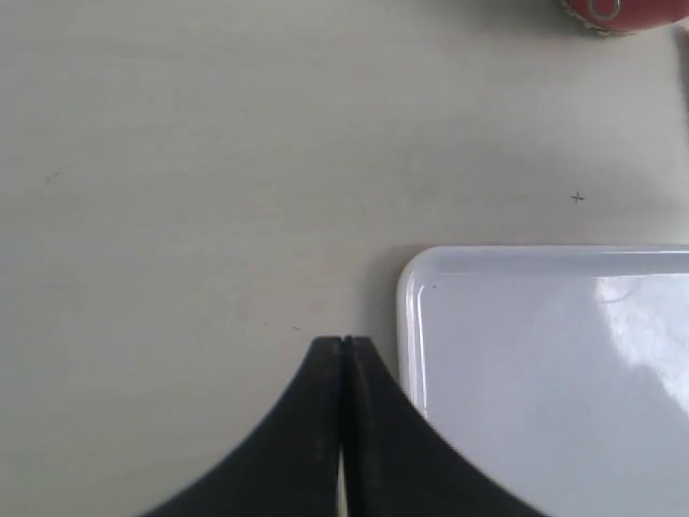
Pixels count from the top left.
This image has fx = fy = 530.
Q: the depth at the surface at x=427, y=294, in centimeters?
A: Roughly 31.9 centimeters.
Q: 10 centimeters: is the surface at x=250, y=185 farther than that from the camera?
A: Yes
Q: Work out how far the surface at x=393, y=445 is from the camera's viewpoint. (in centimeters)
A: About 7.5 centimeters.
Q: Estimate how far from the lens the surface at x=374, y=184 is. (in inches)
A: 12.7 inches from the camera.
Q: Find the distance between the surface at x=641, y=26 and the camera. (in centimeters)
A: Approximately 36.0 centimeters.
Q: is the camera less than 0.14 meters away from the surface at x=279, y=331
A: No
